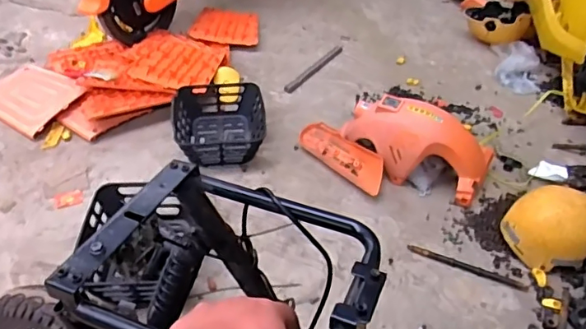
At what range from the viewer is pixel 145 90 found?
1875 millimetres

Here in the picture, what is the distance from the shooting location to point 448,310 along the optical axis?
4.113ft

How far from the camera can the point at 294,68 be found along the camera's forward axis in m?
2.159

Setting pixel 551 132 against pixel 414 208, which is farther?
pixel 551 132

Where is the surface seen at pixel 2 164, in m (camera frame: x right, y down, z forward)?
(-0.924, 0.001, 1.658)

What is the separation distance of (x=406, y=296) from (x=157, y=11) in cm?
158.4

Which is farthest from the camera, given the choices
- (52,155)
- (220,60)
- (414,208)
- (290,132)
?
(220,60)

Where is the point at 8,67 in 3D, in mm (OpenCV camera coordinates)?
(-1168, -397, 2137)

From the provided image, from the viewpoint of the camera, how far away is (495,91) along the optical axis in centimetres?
212.1

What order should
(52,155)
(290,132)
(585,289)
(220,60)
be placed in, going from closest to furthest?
(585,289), (52,155), (290,132), (220,60)

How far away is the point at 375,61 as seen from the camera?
2.279m

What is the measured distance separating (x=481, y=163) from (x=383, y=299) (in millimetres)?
565

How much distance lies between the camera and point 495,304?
1283 mm

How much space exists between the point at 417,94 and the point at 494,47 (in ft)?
1.924

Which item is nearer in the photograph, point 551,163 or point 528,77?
point 551,163

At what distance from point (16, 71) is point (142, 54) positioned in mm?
526

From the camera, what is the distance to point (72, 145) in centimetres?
174.2

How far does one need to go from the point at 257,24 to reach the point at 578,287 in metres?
1.741

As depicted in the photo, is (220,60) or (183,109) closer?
(183,109)

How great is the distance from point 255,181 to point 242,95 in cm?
41.8

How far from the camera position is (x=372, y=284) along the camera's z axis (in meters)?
0.470

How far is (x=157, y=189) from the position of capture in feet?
1.930

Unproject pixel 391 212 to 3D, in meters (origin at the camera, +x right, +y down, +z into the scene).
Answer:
(0.287, 0.140, 1.518)
